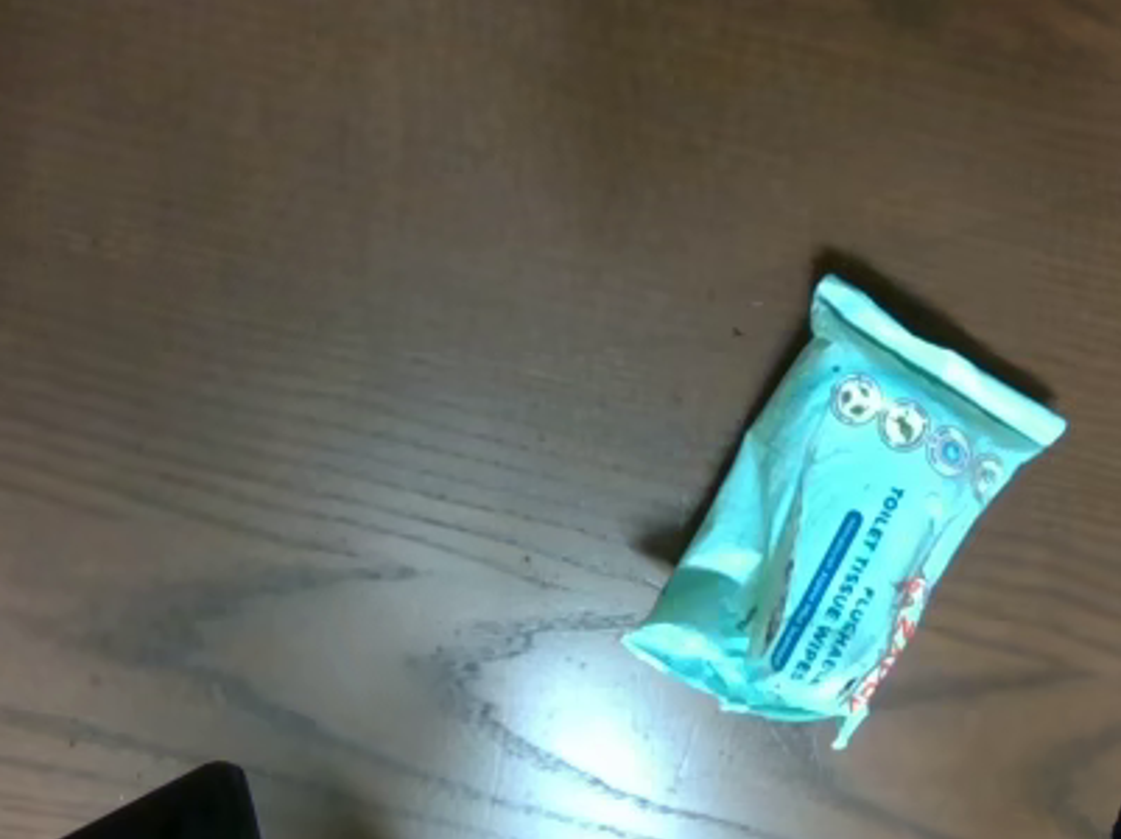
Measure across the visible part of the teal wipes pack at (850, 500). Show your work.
Actual size ≈ 11.9 cm
Edge pixels: (723, 703), (945, 350)
Size in the image = √((945 - 723)² + (703 - 350)²) = 417 px
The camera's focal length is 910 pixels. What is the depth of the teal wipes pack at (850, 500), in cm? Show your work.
Depth = focal length × actual size / size in the image = 910 × 11.9 / 417 = 26.0 cm
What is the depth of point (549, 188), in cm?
25.5
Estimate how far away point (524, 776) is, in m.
0.30
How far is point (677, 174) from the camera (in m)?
0.26
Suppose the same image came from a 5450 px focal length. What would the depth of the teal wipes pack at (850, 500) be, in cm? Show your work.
Depth = focal length × actual size / size in the image = 5450 × 11.9 / 417 = 155.5 cm
